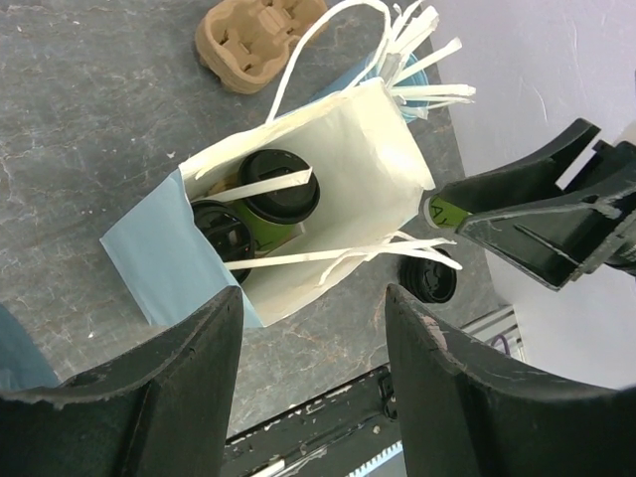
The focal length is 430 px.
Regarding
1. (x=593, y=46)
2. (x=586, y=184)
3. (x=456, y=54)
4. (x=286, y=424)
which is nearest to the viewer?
(x=586, y=184)

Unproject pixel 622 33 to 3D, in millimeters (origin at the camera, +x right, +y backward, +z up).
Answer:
(484, -677, 326)

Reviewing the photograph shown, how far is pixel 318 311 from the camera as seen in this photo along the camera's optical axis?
0.62m

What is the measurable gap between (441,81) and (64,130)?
75.7cm

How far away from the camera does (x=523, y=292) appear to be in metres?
0.88

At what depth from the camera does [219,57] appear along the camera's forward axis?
0.52 m

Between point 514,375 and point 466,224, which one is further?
point 466,224

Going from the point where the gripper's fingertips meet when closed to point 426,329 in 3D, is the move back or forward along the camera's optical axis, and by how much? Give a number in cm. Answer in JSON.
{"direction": "back", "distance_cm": 4.9}

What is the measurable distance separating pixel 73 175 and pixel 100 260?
0.10 m

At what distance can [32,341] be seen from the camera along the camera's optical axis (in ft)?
1.36

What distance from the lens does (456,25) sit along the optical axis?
89.0cm

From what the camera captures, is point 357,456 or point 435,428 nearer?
point 435,428

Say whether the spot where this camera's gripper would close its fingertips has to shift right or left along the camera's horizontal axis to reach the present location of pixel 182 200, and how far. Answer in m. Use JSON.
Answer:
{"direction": "left", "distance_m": 0.085}

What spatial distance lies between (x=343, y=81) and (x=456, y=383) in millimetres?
590

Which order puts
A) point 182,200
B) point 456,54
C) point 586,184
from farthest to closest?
point 456,54
point 586,184
point 182,200

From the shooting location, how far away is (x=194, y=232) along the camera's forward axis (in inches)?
10.82

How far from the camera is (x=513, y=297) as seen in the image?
89.9 cm

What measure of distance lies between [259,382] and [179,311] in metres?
0.20

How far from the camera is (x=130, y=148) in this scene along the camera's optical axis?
1.650 ft

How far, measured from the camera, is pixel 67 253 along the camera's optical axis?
0.45 m

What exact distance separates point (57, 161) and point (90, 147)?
38 millimetres

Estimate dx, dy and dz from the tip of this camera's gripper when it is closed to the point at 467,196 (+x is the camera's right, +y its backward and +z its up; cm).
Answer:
(11.9, -18.7, 5.2)

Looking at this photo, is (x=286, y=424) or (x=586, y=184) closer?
(x=586, y=184)

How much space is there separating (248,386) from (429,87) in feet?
1.50

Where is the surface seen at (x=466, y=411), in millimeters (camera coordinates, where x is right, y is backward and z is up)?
(24, -68, -27)

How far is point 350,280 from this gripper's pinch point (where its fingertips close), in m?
0.52

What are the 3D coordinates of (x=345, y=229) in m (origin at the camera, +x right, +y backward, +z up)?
(0.029, -0.452, 0.010)
